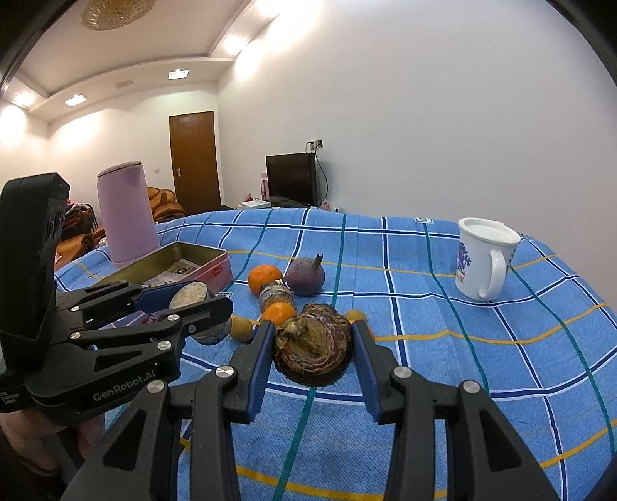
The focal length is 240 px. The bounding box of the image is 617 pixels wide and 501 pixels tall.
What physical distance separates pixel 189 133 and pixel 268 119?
2253mm

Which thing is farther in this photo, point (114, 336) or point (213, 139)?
point (213, 139)

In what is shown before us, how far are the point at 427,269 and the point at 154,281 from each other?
0.46 metres

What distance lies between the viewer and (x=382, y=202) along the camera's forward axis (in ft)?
4.90

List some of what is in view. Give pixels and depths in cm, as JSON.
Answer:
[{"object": "mug", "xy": [482, 258], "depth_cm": 24.5}]

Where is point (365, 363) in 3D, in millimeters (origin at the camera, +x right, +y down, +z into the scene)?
(22, 39, 87)

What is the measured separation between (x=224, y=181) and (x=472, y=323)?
4478 mm

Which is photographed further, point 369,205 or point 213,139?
point 213,139

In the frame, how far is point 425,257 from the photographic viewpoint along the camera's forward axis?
1.201 feet

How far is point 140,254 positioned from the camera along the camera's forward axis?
0.43 metres

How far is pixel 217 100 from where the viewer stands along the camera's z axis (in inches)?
135.47

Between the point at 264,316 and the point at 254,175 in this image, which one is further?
the point at 254,175

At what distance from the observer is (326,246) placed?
41.4 centimetres

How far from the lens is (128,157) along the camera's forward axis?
2920 mm

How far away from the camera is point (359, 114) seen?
1.37 m

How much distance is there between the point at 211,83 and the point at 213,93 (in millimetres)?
252

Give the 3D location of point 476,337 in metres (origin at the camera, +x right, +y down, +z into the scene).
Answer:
(0.178, 0.078, 0.201)

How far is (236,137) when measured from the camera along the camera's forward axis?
3.07m
